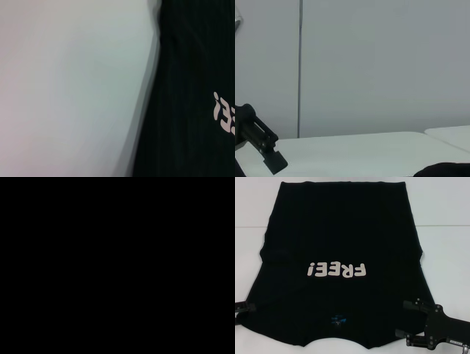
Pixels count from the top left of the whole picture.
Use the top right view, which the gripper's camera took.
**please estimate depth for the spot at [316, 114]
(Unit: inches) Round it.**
36 in

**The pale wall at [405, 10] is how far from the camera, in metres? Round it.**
0.94 m

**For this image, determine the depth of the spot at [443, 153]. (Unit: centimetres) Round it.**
78 cm

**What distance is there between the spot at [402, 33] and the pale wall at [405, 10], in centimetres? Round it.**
4 cm

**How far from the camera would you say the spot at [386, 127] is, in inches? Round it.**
38 in

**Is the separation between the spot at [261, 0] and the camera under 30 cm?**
nope

